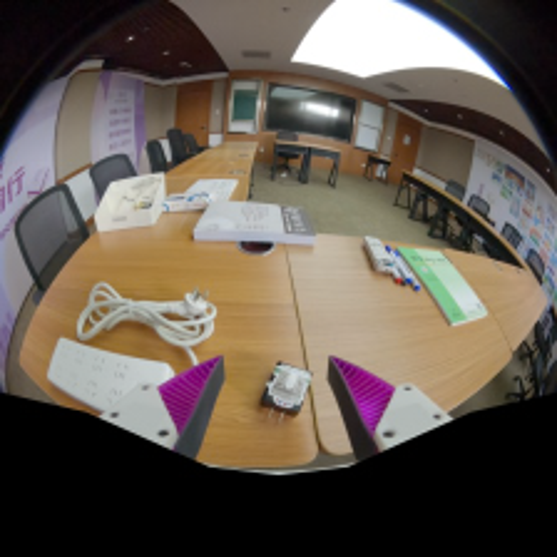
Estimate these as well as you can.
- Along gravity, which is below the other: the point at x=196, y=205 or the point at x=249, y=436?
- The point at x=249, y=436.
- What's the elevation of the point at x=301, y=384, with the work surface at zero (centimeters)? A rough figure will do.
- 3 centimetres.
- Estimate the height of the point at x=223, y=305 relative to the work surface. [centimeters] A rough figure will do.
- 0 centimetres.
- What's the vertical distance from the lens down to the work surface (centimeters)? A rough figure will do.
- 26 centimetres.
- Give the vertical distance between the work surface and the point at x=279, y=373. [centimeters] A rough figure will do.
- 3 centimetres.
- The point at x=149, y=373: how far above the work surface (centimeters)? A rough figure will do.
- 3 centimetres.
